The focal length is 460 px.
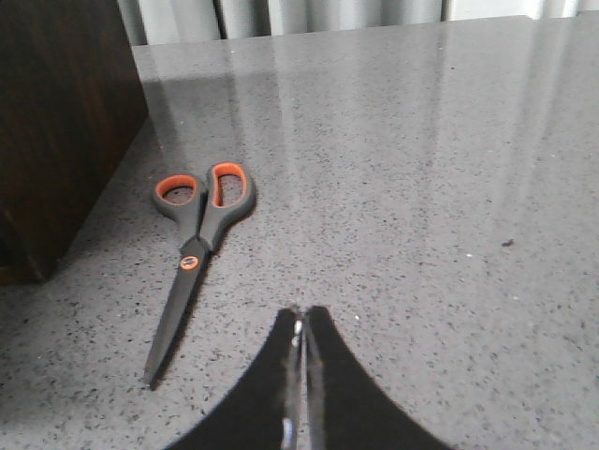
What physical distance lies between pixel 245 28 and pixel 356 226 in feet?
1.642

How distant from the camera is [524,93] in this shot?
1.534ft

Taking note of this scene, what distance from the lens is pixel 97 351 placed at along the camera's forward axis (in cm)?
24.3

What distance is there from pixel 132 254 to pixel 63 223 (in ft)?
0.166

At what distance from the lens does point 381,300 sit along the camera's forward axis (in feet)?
0.847

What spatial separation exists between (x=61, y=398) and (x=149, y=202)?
0.540 ft

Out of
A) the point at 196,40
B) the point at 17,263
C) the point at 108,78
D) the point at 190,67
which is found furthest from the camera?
the point at 196,40

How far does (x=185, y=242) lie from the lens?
0.297 meters

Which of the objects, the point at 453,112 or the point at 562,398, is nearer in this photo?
the point at 562,398

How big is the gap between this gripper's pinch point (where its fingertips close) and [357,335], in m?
0.130

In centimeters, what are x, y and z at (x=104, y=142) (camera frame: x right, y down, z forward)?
(-16.1, -5.8, 37.3)

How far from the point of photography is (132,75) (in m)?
0.445

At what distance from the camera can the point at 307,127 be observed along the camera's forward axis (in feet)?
1.444

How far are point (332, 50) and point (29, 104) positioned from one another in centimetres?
43.3

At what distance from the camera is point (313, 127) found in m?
0.441

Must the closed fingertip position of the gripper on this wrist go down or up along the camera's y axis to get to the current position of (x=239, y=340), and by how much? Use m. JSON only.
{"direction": "down", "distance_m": 0.034}

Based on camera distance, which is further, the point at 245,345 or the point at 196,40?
the point at 196,40

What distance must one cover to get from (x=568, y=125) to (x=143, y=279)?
1.229ft

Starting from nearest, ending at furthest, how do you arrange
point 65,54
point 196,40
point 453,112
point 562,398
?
point 562,398 < point 65,54 < point 453,112 < point 196,40

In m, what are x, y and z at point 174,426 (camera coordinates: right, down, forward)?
(-0.058, 0.094, 0.207)

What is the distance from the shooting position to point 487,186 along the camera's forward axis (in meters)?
0.341

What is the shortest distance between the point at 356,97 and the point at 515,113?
0.156 metres

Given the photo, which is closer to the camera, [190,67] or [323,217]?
[323,217]

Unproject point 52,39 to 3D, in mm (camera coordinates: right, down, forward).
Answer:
(-165, -115, 304)

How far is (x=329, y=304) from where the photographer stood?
0.850 ft

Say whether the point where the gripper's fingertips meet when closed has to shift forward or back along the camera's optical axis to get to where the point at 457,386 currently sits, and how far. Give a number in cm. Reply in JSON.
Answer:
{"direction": "forward", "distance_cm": 9.6}

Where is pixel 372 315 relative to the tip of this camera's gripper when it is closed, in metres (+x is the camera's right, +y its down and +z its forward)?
(0.037, 0.023, 0.133)
